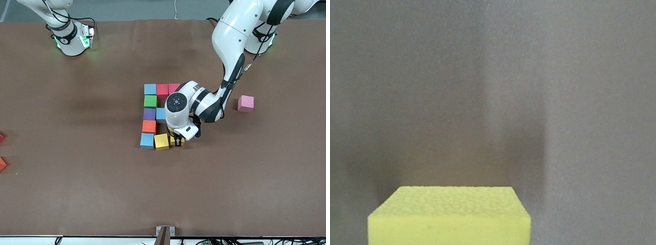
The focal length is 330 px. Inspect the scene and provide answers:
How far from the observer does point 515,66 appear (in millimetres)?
175

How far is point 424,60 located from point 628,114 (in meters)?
0.113

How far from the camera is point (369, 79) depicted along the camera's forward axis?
16.7cm

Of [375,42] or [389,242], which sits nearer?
[389,242]

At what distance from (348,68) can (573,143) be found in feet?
0.410

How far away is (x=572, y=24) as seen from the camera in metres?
0.177

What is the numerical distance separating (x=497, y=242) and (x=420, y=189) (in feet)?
0.197

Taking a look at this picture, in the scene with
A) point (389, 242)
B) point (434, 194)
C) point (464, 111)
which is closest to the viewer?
point (389, 242)

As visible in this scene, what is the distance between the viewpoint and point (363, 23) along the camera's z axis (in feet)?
0.543

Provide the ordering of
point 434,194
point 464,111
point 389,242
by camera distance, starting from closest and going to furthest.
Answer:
1. point 389,242
2. point 434,194
3. point 464,111

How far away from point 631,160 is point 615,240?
0.046 meters

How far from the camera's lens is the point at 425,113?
171 millimetres

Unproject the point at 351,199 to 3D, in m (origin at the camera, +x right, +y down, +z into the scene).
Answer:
(-0.076, 0.041, 0.169)

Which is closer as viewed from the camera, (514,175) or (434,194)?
(434,194)

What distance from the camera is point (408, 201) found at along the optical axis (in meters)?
0.138

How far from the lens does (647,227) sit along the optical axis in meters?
0.187

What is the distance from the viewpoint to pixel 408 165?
6.76 inches

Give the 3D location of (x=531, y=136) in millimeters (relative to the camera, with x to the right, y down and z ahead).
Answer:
(20, 7, 177)

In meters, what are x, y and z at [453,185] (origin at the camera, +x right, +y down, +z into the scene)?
(-0.022, 0.034, 0.174)

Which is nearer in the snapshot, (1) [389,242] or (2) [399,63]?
(1) [389,242]

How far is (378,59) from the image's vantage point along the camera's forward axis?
16.7 centimetres

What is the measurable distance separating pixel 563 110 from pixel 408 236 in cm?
10.4
